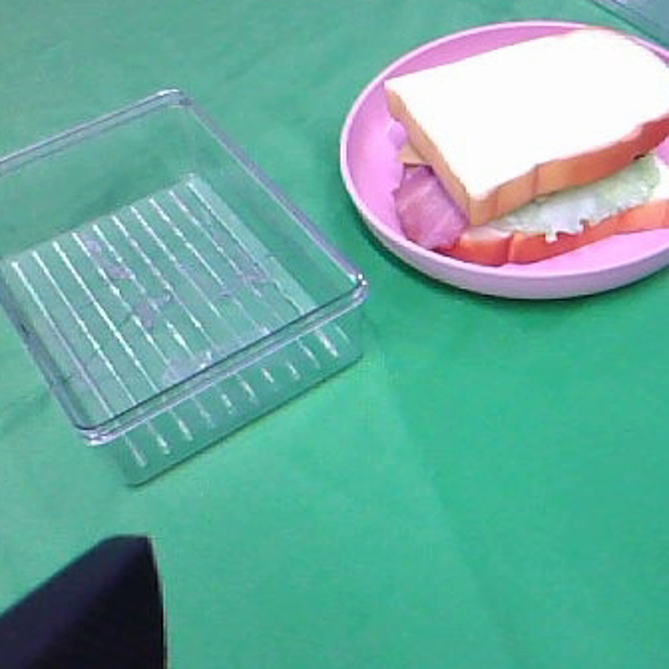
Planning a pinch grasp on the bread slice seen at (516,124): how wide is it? Close to 0.13 meters.
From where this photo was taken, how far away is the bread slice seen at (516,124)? About 0.48 meters from the camera.
